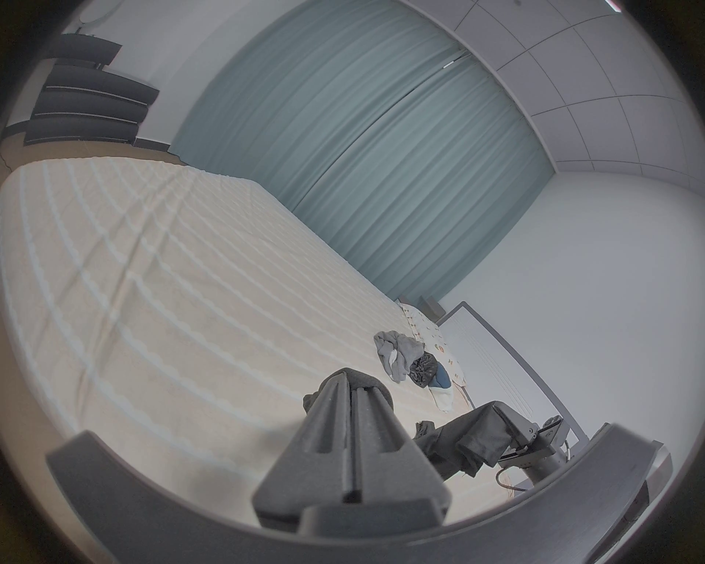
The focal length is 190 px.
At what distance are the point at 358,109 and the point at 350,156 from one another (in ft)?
1.420

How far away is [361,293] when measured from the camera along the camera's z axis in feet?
3.512

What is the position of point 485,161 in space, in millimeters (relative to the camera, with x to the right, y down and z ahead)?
(1293, -1160, 1404)

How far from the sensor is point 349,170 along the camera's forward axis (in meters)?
1.449

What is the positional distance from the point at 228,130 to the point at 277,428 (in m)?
2.151

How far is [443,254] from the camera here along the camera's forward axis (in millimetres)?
1750

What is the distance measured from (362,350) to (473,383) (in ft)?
3.285

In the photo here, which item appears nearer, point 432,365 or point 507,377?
point 432,365

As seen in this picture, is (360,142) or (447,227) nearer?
(360,142)

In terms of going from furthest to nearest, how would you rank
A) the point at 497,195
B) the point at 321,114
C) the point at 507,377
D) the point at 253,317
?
the point at 497,195 > the point at 321,114 > the point at 507,377 > the point at 253,317

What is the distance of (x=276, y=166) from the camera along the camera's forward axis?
1408mm

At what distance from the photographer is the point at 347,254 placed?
5.647 feet

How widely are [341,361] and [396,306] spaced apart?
3.688 feet

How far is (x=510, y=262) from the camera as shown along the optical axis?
1.437 meters

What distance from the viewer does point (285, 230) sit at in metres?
0.924

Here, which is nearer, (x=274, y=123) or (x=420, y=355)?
(x=420, y=355)

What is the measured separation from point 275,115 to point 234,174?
63.9 centimetres

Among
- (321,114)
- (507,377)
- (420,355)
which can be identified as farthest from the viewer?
(321,114)

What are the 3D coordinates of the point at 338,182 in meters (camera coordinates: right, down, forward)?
(-0.113, -0.833, 1.483)

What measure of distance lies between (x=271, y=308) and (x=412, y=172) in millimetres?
1603

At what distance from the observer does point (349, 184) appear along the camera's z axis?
1.493m

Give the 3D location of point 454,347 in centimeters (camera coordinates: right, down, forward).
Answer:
(82.8, 53.2, 137.8)

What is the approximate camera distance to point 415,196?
5.058 ft
